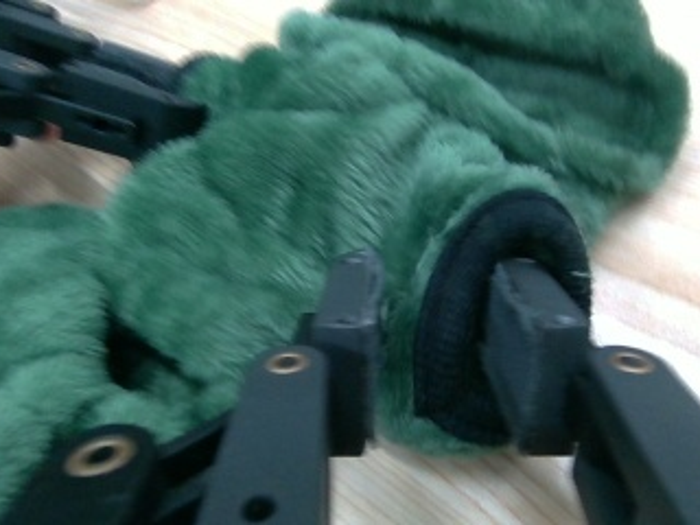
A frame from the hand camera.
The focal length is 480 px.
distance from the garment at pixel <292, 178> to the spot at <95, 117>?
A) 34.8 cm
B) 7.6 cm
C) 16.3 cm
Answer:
B
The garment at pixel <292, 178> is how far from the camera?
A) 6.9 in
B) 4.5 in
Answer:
B
